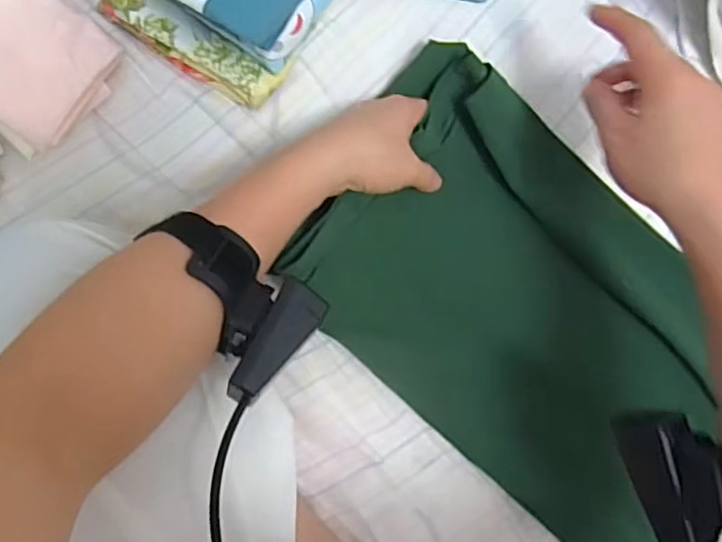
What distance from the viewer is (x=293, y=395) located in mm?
466

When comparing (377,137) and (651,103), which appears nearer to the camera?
(651,103)

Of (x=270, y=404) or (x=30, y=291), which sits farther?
(x=270, y=404)

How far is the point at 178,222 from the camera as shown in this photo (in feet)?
1.08

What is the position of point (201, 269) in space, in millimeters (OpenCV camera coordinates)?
(-82, -1, 310)

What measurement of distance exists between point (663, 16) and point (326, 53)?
26.7 centimetres

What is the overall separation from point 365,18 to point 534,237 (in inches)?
8.13

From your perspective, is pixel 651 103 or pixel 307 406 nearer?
pixel 651 103

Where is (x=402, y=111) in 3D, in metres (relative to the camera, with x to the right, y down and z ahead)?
(0.026, -0.108, 0.414)

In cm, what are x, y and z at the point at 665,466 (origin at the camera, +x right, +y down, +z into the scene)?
(14.3, 9.1, 33.6)

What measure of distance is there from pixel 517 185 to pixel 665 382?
17.2 centimetres

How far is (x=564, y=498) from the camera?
1.703ft

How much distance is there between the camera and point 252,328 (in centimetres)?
33.4

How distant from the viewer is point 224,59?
0.41 meters

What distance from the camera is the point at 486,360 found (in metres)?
0.51

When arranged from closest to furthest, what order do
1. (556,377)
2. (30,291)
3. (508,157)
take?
(30,291) → (508,157) → (556,377)

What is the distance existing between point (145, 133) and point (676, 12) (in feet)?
1.37

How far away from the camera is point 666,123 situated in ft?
1.13

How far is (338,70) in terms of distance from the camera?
0.46 m

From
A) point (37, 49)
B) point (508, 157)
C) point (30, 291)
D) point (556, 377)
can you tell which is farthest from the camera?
point (556, 377)

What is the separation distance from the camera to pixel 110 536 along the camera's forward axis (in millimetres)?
330

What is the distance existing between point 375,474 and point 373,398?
55 millimetres

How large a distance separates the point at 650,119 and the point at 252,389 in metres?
0.25
